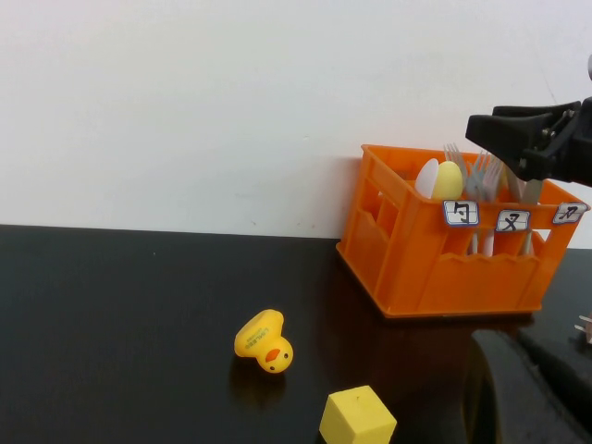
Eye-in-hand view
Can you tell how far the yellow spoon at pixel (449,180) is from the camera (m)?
0.505 metres
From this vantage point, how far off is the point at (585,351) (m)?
0.596 metres
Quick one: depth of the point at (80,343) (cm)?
45.0 centimetres
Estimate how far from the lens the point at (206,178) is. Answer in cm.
61.7 centimetres
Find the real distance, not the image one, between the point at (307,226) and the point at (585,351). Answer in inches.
13.1 inches
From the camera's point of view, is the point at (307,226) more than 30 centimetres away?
Yep
